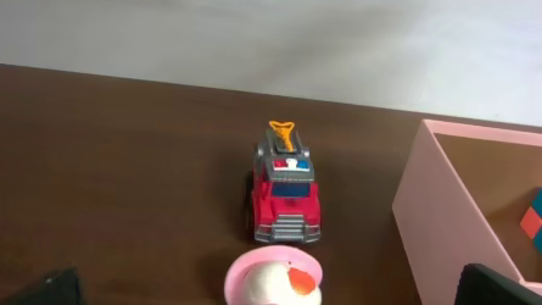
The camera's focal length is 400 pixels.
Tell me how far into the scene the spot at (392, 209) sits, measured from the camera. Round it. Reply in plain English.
16 in.
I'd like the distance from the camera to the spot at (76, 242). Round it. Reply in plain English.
Depth: 13 in.
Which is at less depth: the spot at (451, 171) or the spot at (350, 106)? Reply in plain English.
The spot at (451, 171) is nearer the lens.
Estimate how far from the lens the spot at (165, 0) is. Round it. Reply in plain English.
Looks like 22 in.
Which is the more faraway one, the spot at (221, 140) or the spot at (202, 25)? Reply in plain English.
My answer is the spot at (202, 25).
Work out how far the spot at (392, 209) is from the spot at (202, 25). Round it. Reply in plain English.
Close to 15 in.
